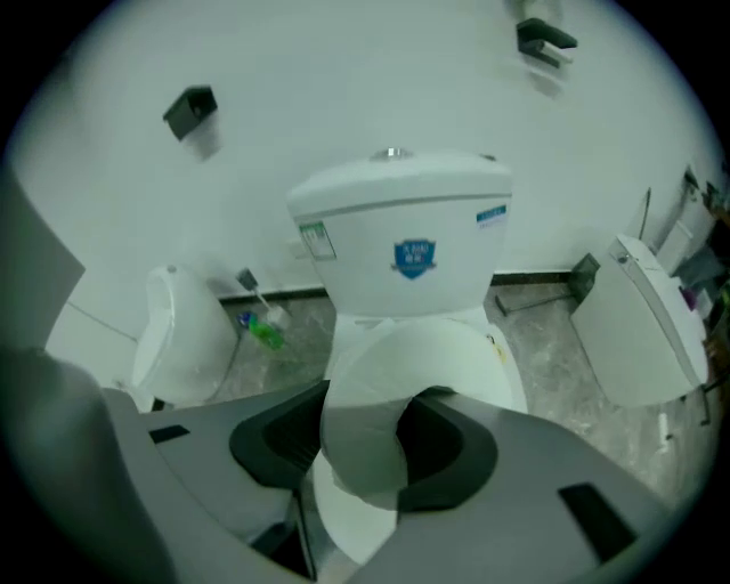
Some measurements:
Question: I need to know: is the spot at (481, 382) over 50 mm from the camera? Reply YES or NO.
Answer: YES.

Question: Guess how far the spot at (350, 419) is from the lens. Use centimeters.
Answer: 6.6 cm.

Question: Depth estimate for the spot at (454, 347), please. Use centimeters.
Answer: 7.3 cm.

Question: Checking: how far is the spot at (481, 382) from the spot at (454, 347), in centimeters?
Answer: 2.7 cm.

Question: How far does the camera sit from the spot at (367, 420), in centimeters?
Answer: 6.6 cm.

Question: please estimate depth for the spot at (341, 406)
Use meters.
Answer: 0.066 m.

